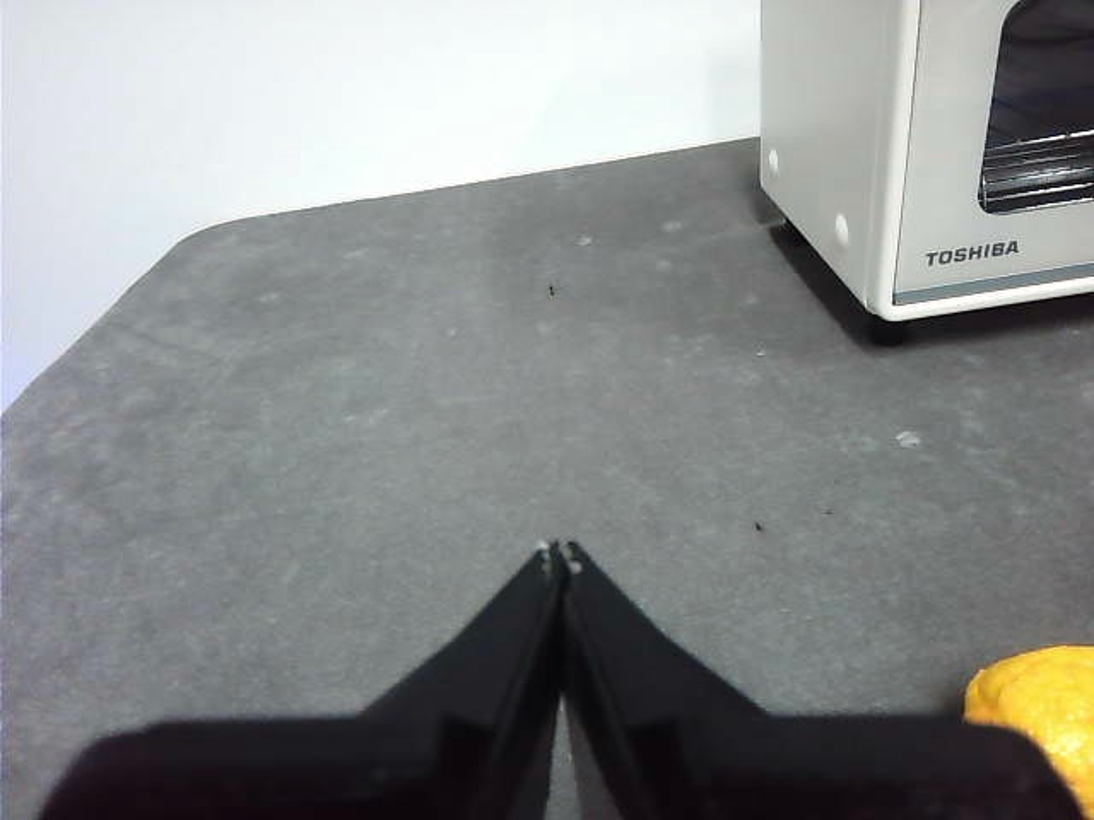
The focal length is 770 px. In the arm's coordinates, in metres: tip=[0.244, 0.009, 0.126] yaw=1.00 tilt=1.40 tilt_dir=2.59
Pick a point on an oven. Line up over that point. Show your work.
Oven: at (932, 154)
Where the gripper would land: below the image
Gap right in the image ≈ 0.156 m
Gap up in the image ≈ 0.243 m
Image right, in the arm's axes = (cos(yaw), sin(yaw)) = (cos(1.00), sin(1.00)) = (0.540, 0.841)
Image up, in the arm's axes = (-sin(yaw), cos(yaw)) = (-0.841, 0.540)
Move = gap right × image right + gap up × image up = 0.156 × (0.540, 0.841) + 0.243 × (-0.841, 0.540) = (-0.120, 0.262) m
New position = tip + move = (0.244, 0.009) + (-0.120, 0.262) = (0.124, 0.271) m
Length of the move = √((-0.120)² + 0.262²) = 0.288 m
Lined up to begin with (within 0.02 m)? 0.288 ≥ 0.02, so no
